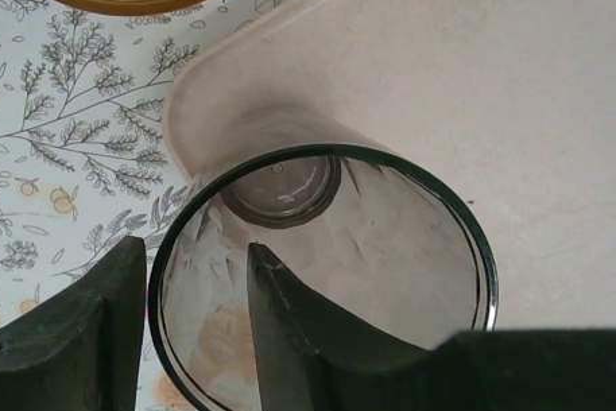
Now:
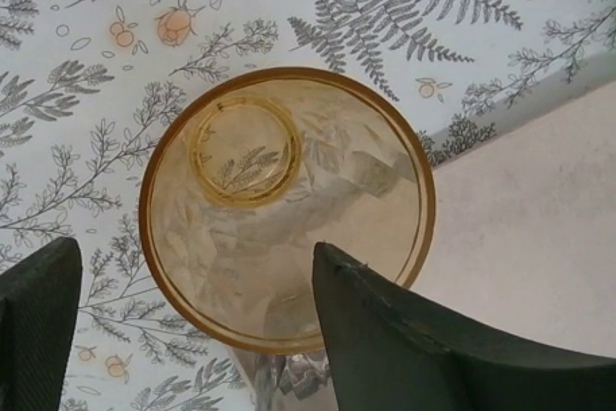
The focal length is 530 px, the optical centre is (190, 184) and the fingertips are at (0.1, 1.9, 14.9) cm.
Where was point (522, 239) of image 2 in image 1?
[536, 15]
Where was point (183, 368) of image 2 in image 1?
[137, 200]
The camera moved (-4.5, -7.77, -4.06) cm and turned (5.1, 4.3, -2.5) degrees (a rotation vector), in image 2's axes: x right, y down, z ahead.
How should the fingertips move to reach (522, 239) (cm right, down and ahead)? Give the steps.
Same point in image 1: (536, 15)
Lens distortion: small
With the camera's turn undone = (536, 15) rotated by (-5.1, -4.3, 2.5) degrees = (481, 85)
Parallax in y = 85 - 239 = -154 px
Pixels from centre = 85 - 184 = -99 px
Depth = (focal length * move down - pixels from centre * move ahead) / parallax = (530 * (-7.77) - (-99) * (-4.06)) / (-154) = (-4118.1 - 401.94) / (-154) = -4520.04 / (-154) = 29.4 cm
Right of the camera: about 18.7 cm
Down from the camera: about 3.1 cm
Offset = (right, down, depth) - fingertips = (18.7, 3.1, 29.4) - (0.1, 1.9, 14.9) = (18.6, 1.2, 14.5) cm
Is that point where the fingertips would close? no
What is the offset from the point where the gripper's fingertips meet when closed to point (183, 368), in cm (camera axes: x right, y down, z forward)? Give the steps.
Same point in image 1: (137, 200)
Lens distortion: small
With the camera's turn undone = (137, 200) rotated by (-5.1, -4.3, 2.5) degrees = (94, 245)
Parallax in y = 245 - 368 = -123 px
Pixels from centre = 245 - 184 = 61 px
Depth = (focal length * move down - pixels from centre * move ahead) / parallax = (530 * (-7.77) - 61 * (-4.06)) / (-123) = (-4118.1 - (-247.66)) / (-123) = -3870.44 / (-123) = 31.5 cm
Right of the camera = (x - centre x) * depth / focal length = (183 - 190) * 31.5 / 530 = -0.4 cm
Down from the camera = (y - centre y) * depth / focal length = (368 - 184) * 31.5 / 530 = 10.9 cm
Offset = (right, down, depth) - fingertips = (-0.4, 10.9, 31.5) - (0.1, 1.9, 14.9) = (-0.5, 9.0, 16.6) cm
Is that point where the fingertips would close? no
